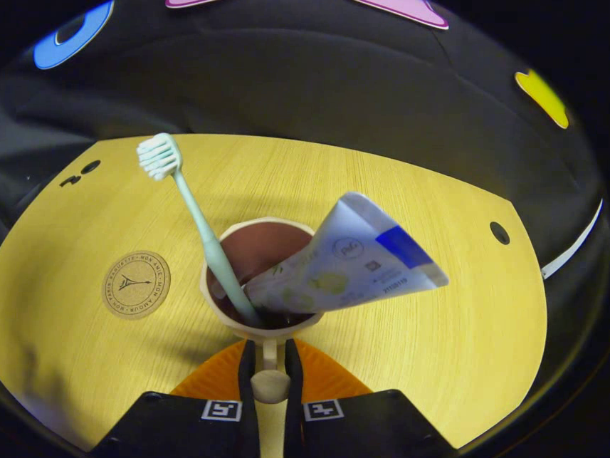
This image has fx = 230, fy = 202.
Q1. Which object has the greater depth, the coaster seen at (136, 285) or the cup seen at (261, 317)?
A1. The coaster.

